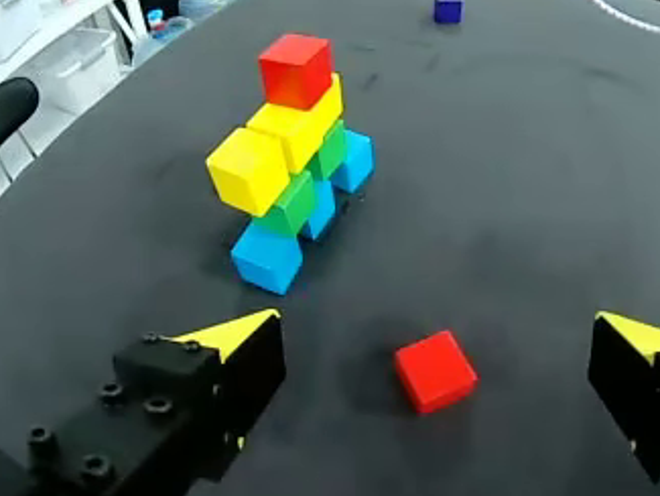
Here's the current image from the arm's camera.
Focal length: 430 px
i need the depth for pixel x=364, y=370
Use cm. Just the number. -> 23
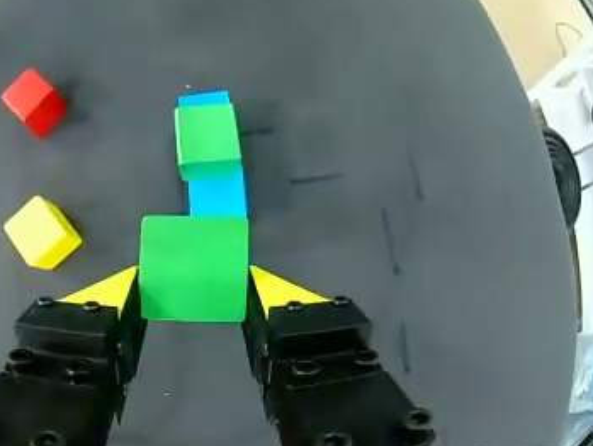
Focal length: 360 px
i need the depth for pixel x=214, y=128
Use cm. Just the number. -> 16
